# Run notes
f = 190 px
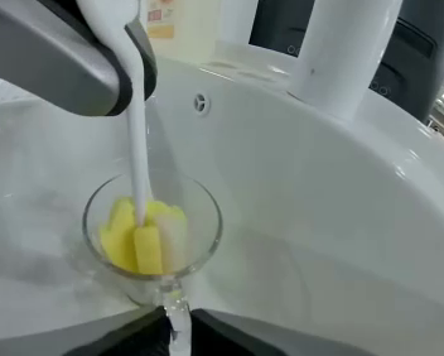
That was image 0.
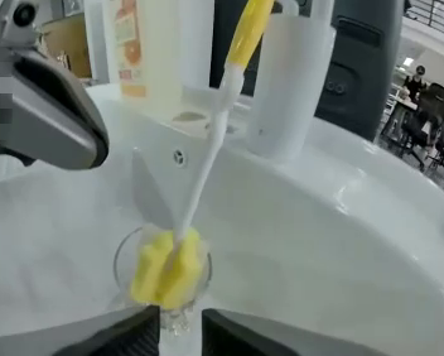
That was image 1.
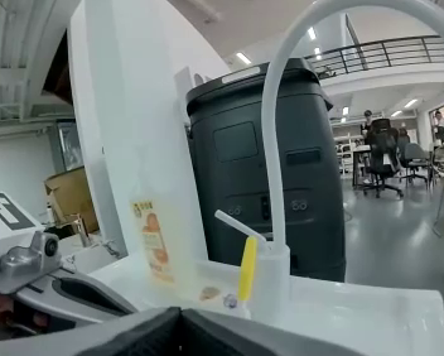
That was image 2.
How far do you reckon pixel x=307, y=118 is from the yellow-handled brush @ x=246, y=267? About 59.1 centimetres.
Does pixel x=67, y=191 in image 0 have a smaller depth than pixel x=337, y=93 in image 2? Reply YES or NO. YES.
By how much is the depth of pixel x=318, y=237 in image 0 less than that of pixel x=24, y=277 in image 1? 2.6 centimetres.
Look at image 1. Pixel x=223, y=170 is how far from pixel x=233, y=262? About 10.6 centimetres.
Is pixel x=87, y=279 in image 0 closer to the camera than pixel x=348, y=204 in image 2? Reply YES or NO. YES.
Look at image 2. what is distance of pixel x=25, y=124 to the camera About 224.8 centimetres.
